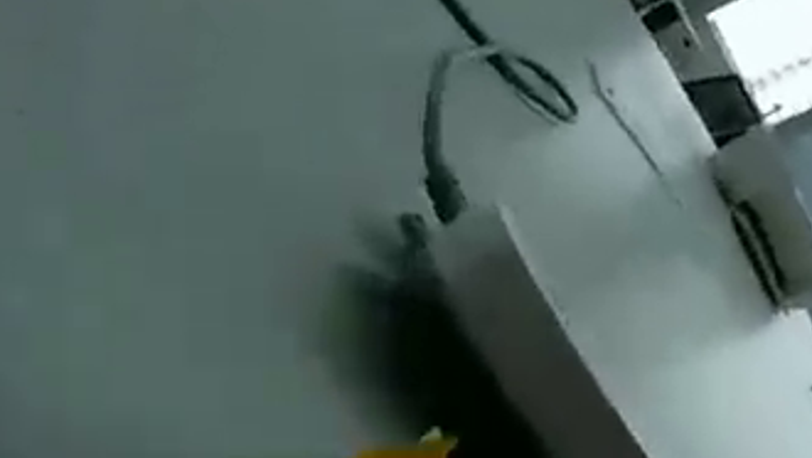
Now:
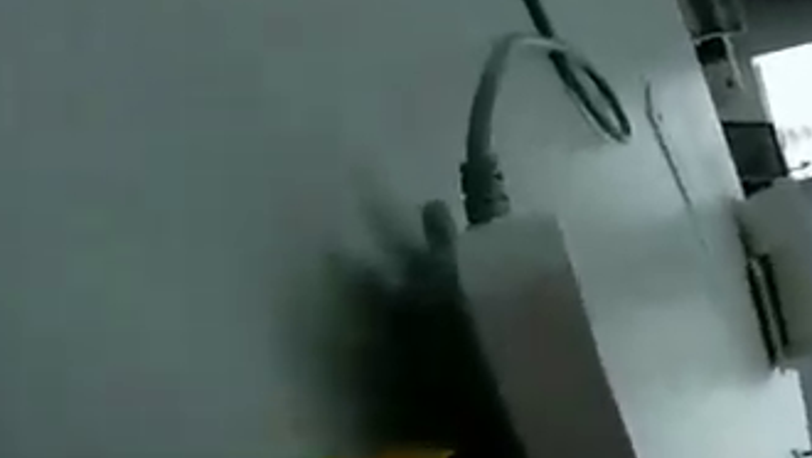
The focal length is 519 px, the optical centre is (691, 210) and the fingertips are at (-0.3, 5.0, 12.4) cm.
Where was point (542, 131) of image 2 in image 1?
[494, 130]
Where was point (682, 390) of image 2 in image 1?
[682, 349]
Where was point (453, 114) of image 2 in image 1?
[410, 131]
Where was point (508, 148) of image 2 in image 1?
[461, 154]
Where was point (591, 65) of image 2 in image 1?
[530, 58]
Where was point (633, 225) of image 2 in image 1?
[604, 198]
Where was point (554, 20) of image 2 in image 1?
[487, 27]
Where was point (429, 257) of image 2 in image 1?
[413, 258]
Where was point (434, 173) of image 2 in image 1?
[401, 184]
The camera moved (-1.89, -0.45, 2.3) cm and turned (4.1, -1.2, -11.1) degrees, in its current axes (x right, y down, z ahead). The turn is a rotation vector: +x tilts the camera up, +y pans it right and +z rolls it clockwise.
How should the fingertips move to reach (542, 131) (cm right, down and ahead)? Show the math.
Match in image 1: (494, 130)
Lens distortion: too large to triangulate
Depth by eye ≈ 24.1 cm
Right of the camera ≈ -7.2 cm
Down from the camera ≈ -3.8 cm
From the fingertips = (right, down, depth) − fingertips = (-7.2, -3.8, 24.1) − (-0.3, 5.0, 12.4) = (-6.9, -8.8, 11.7) cm
Is that point where the fingertips would close? no
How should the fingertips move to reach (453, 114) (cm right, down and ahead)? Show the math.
Match in image 1: (410, 131)
Lens distortion: too large to triangulate
Depth by eye ≈ 16.6 cm
Right of the camera ≈ -8.3 cm
Down from the camera ≈ -3.4 cm
From the fingertips = (right, down, depth) − fingertips = (-8.3, -3.4, 16.6) − (-0.3, 5.0, 12.4) = (-8.0, -8.4, 4.2) cm
Is that point where the fingertips would close? no
